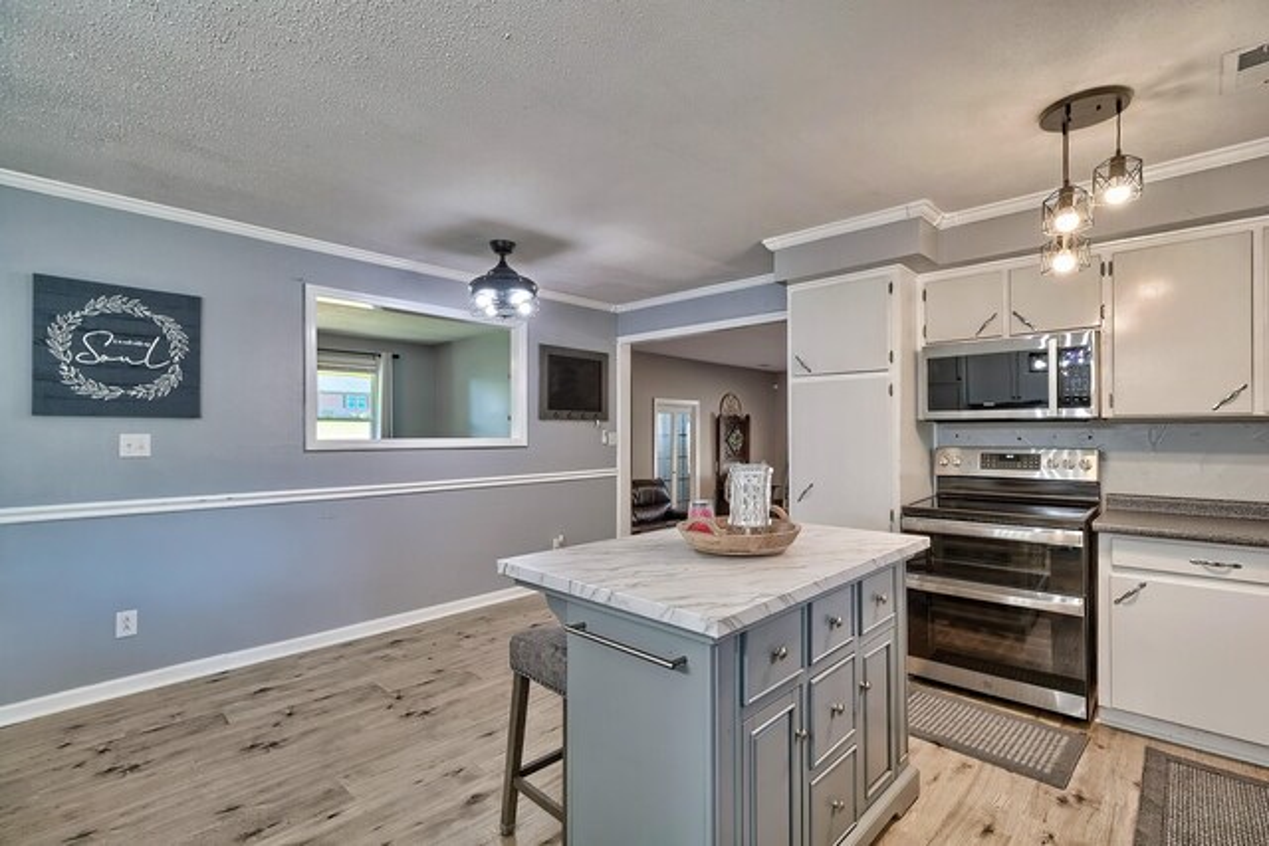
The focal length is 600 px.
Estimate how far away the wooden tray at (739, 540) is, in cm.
175.3
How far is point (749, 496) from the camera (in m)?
1.817
